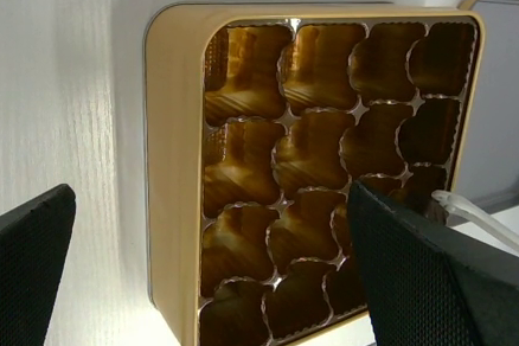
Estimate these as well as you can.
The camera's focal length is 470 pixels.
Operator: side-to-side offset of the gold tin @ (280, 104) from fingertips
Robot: 0.033m right
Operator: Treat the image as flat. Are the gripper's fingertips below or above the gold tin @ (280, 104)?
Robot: below
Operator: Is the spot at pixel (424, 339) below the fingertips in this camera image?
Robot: yes
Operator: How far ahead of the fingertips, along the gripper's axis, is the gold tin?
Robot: 0.062m
